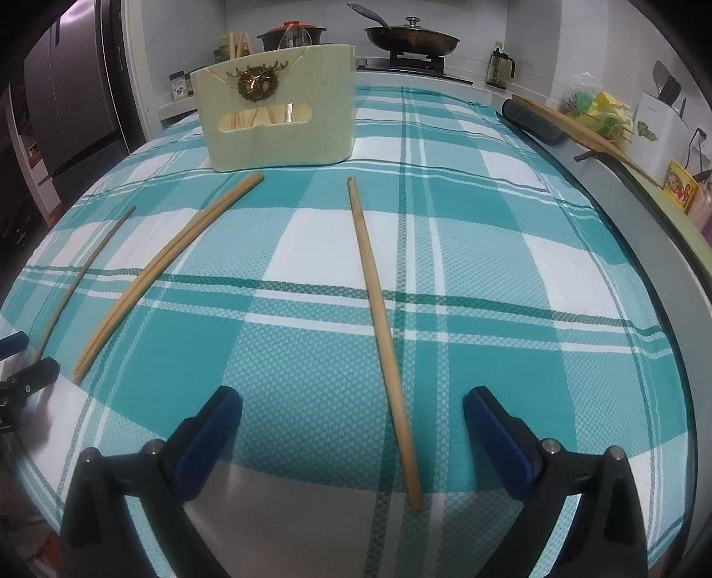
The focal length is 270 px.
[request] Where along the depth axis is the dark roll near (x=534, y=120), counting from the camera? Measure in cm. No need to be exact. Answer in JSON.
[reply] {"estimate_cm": 32}
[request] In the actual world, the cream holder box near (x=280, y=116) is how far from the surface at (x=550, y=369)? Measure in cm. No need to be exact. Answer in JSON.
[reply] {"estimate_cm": 28}
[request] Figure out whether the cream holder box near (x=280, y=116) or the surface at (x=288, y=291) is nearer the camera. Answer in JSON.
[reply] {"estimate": "surface at (x=288, y=291)"}
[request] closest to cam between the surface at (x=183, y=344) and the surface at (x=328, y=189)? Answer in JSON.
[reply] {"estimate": "surface at (x=183, y=344)"}
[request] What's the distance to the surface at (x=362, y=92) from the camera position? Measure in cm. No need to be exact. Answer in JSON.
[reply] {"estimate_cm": 51}
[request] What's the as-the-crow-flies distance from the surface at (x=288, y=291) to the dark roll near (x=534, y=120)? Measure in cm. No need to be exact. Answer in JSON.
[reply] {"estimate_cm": 51}
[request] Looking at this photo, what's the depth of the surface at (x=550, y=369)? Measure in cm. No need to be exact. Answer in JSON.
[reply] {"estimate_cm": 11}
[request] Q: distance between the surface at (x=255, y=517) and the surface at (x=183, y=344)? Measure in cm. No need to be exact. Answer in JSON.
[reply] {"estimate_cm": 9}
